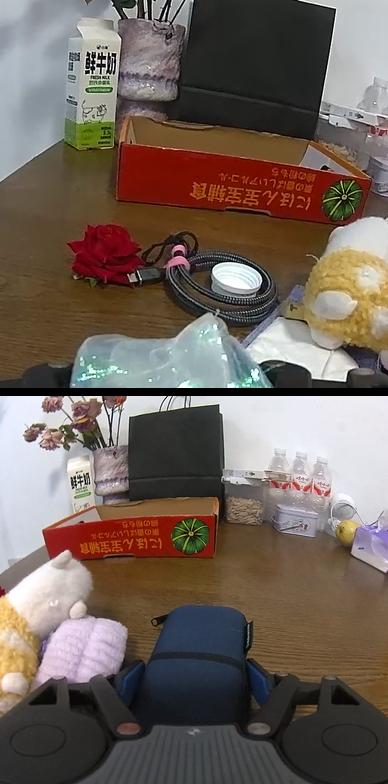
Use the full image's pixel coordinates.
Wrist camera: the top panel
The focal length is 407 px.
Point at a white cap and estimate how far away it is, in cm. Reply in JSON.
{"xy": [233, 277], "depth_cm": 31.9}
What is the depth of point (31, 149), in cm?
86.3
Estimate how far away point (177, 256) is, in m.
0.332
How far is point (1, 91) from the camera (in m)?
0.807
